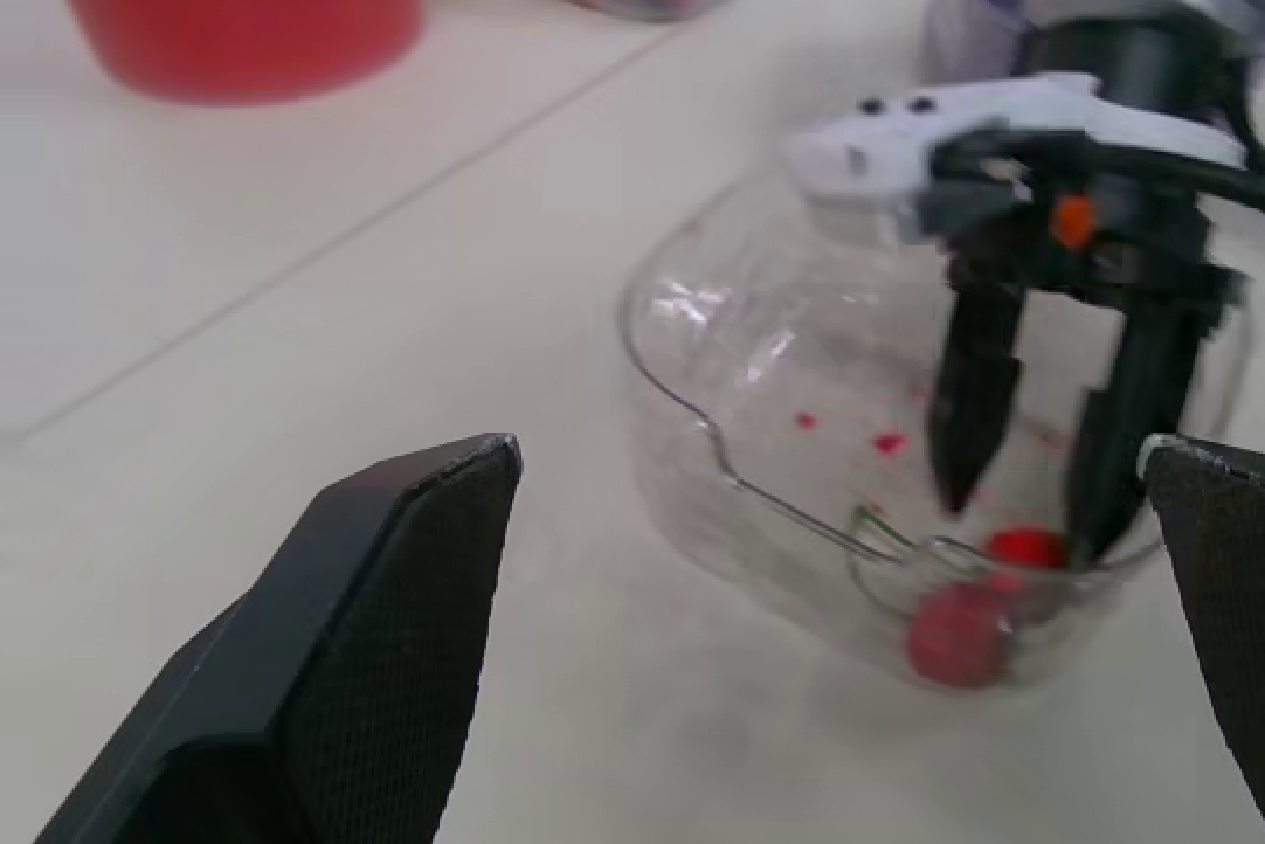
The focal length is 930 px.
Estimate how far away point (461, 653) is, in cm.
8.2
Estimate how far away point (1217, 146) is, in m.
0.201
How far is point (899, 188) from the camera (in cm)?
18.3
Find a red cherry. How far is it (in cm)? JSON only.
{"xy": [959, 639], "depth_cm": 23.7}
